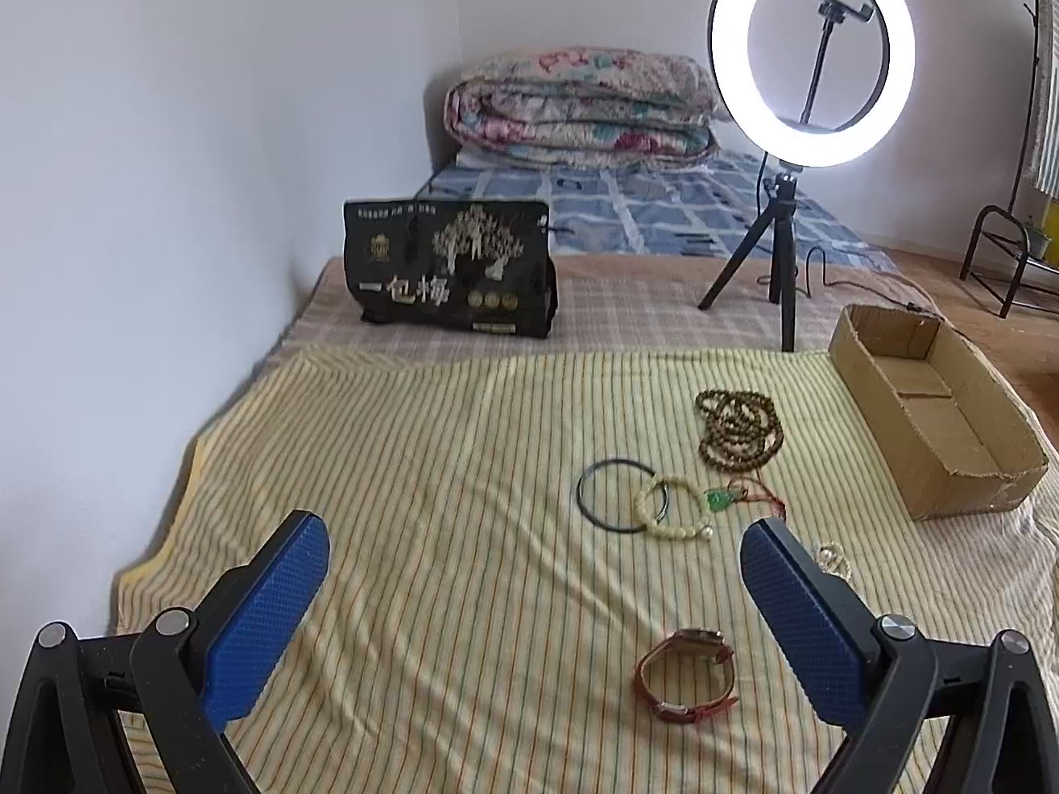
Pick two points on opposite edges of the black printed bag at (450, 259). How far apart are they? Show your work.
Real size ~ 14.0 cm
Edge pixels: (449, 327), (452, 198)
Size in pixels = sqrt((452 - 449)**2 + (327 - 198)**2) = 129 px
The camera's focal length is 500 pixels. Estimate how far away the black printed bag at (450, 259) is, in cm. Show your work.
Distance from the camera = focal length * real size / size in pixels = 500 * 14.0 / 129 = 54.3 cm
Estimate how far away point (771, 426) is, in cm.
41.1
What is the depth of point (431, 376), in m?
0.476
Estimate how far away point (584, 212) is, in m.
0.900
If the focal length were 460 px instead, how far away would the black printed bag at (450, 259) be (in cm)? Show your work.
Distance from the camera = focal length * real size / size in pixels = 460 * 14.0 / 129 = 49.9 cm
